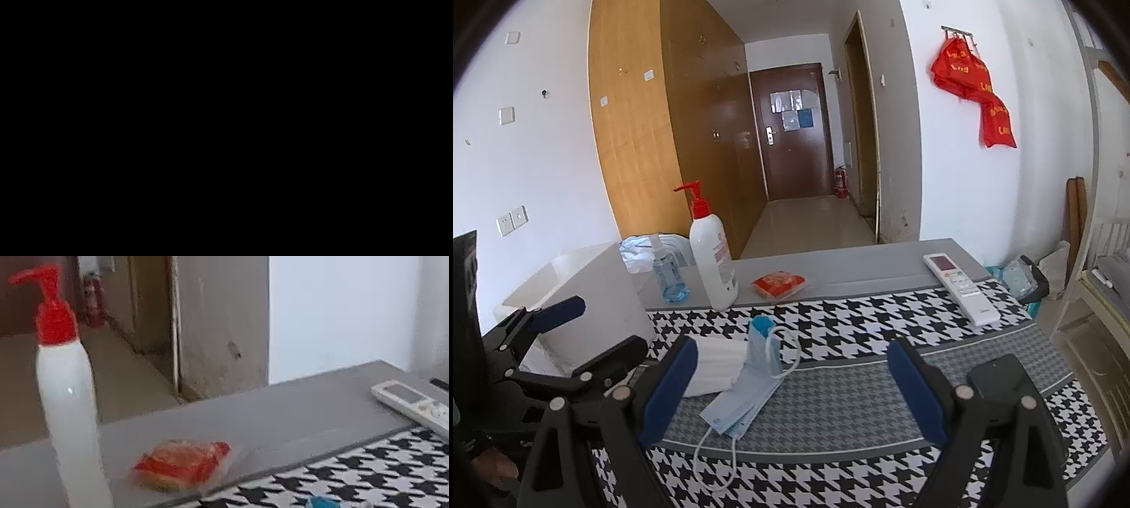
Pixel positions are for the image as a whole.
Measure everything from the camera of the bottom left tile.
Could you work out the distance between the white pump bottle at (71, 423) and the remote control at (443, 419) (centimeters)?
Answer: Best guess: 38.1 cm.
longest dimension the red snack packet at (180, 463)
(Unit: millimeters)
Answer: Looks like 78 mm.
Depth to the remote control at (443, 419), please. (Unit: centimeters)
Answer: The remote control at (443, 419) sits about 42.4 cm away.
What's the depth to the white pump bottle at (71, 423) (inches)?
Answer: The white pump bottle at (71, 423) sits about 11.7 in away.
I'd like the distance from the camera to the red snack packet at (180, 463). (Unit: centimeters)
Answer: Estimated at 38.3 cm.
